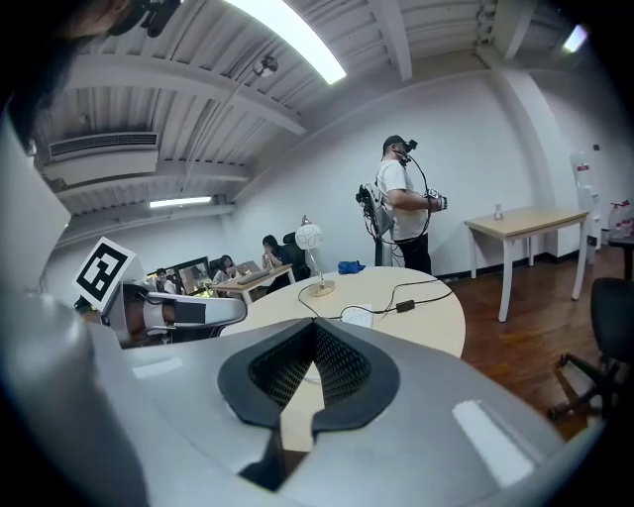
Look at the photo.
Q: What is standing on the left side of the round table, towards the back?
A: A lamp
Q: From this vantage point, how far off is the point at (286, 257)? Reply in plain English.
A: I'd estimate 192.1cm.
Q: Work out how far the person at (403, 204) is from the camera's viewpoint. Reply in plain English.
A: It's roughly 81.7cm from the lens.
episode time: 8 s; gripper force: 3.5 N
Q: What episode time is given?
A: 8 s
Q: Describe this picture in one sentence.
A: A fisheye view over a gripper shows a round table with a lamp on it, a person in a white T-shirt and black cap standing behind it, and people seated at desks in the background of a white-walled room.
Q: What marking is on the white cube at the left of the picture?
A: A black-and-white square marker pattern
